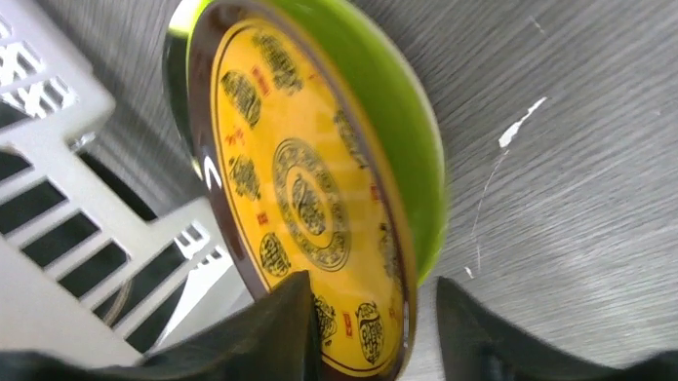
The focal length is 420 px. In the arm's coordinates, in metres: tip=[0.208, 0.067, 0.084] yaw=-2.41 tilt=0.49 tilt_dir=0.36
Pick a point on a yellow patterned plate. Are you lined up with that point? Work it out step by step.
Yellow patterned plate: at (277, 226)
Spot straight below the gripper: (370, 282)
Offset right in the image ~ -0.057 m
Offset up in the image ~ -0.008 m (measured parallel to the ground, though from here the point appears above the landing spot)
Image right, in the arm's axes = (cos(yaw), sin(yaw)) = (cos(-2.41), sin(-2.41)) = (-0.744, -0.668)
Image up, in the arm's axes = (-sin(yaw), cos(yaw)) = (0.668, -0.744)
Move = offset right * image right + offset up * image up = -0.057 * (-0.744, -0.668) + (-0.008) * (0.668, -0.744) = (0.037, 0.044) m
Goal = tip + move = (0.208, 0.067) + (0.037, 0.044) = (0.245, 0.111) m
Length of the move = sqrt(0.037**2 + 0.044**2) = 0.057 m
Lined up (within 0.02 m)? 0.057 >= 0.02, so no
